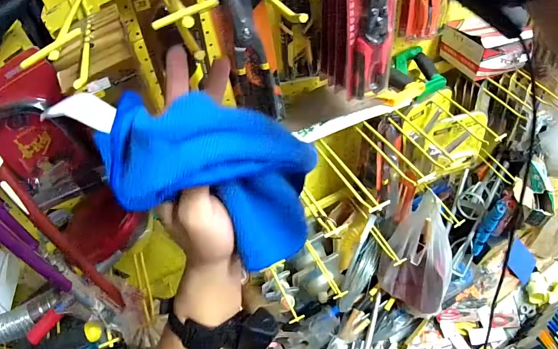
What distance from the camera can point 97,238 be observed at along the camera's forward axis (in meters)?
0.495

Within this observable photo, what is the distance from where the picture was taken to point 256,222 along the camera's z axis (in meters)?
0.258

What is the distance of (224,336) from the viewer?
0.300m

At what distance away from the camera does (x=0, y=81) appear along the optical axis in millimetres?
311

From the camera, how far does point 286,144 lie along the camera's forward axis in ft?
0.855

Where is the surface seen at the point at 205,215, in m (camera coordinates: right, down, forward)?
(-0.050, 0.027, 0.236)

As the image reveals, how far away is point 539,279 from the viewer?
145.8 cm

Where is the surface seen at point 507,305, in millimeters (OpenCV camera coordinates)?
(1279, 676, 1527)

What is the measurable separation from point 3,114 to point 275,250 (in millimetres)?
382

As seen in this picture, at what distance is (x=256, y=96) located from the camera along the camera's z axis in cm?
54.1

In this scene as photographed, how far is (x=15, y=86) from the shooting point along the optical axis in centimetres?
32.2

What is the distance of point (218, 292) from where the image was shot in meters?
0.284

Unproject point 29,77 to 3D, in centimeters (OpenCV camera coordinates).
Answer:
(-29.3, -12.7, 32.7)
